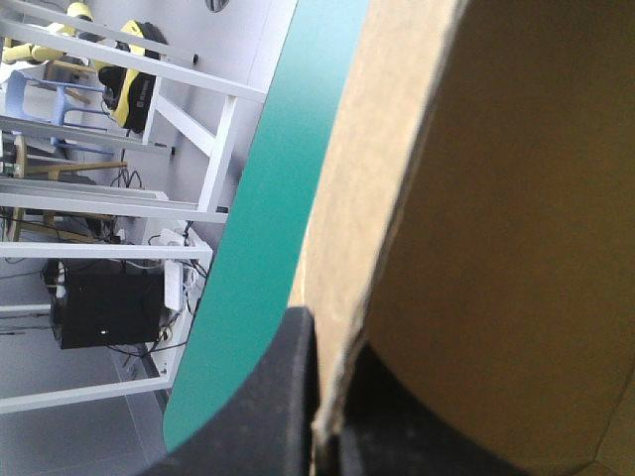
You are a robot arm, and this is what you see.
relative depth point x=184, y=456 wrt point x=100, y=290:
-2.66 meters.
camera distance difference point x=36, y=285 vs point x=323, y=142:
3.45 meters.
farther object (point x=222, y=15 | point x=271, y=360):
Point x=222, y=15.
